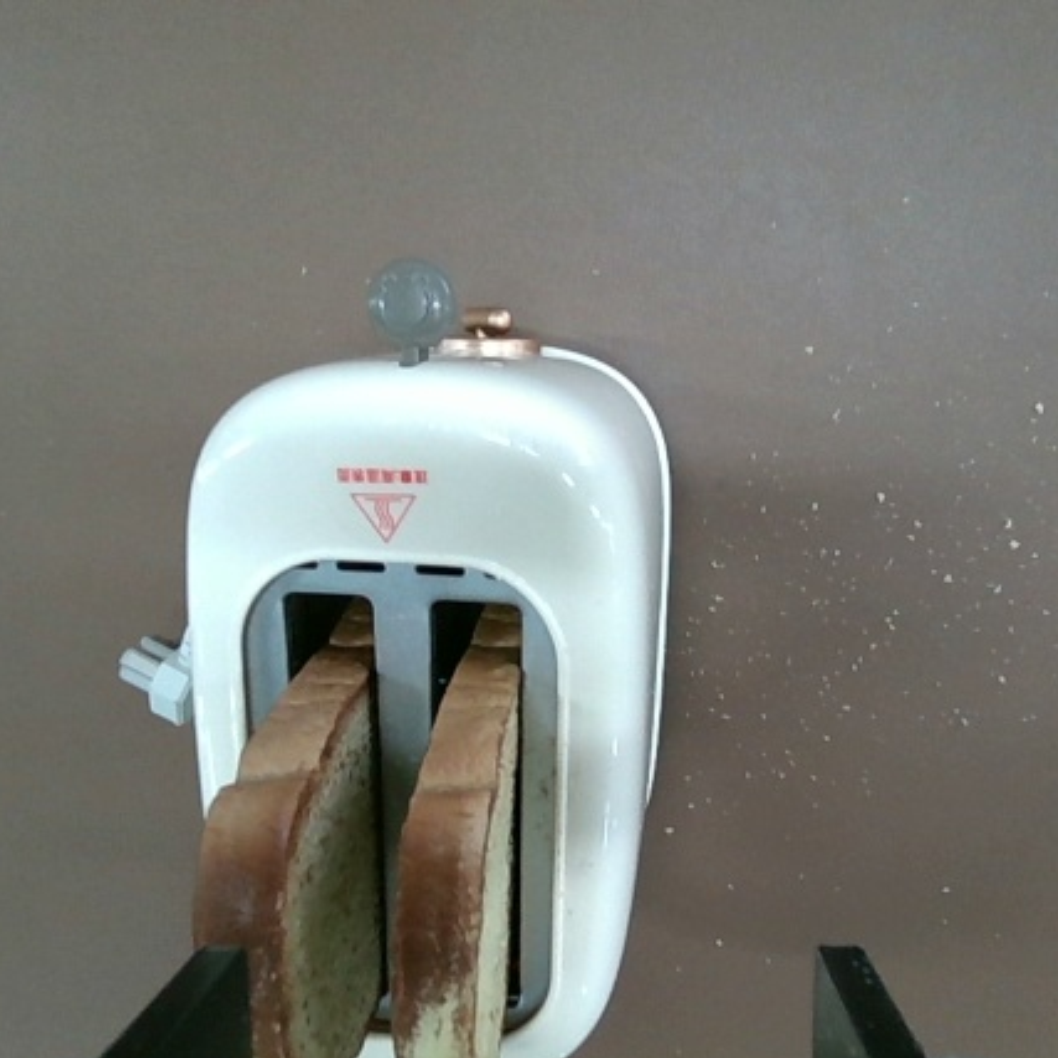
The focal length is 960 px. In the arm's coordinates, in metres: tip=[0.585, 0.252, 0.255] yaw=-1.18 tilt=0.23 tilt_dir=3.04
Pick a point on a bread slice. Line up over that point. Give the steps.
Bread slice: pixel (452, 903)
Spot straight below the gripper: (598, 725)
Error right in the image ≈ -0.023 m
Error up in the image ≈ -0.010 m
Image right, in the arm's axes = (cos(yaw), sin(yaw)) = (cos(-1.18), sin(-1.18)) = (0.381, -0.925)
Image up, in the arm's axes = (-sin(yaw), cos(yaw)) = (0.925, 0.381)
Move = error right * image right + error up * image up = -0.023 * (0.381, -0.925) + (-0.010) * (0.925, 0.381) = (-0.018, 0.017) m
Target = tip + move = (0.585, 0.252) + (-0.018, 0.017) = (0.567, 0.269) m
Distance to move = sqrt((-0.018)^2 + 0.017^2) = 0.025 m
Lined up before the move (within 0.02 m)? 0.025 >= 0.02, so no
